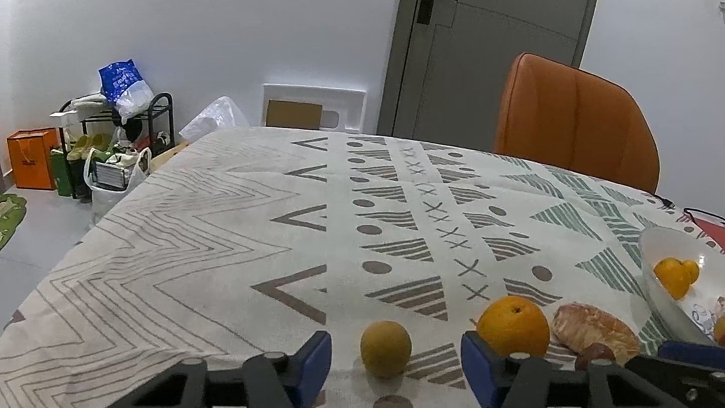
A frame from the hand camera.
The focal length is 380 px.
Question: In a left-right mirrored copy of this photo, which side shows the white plate at <679, 323>, left or right?
Answer: left

Question: Which border of the frame, right or left, lies furthest from the white plate at <679, 323>?
Answer: left

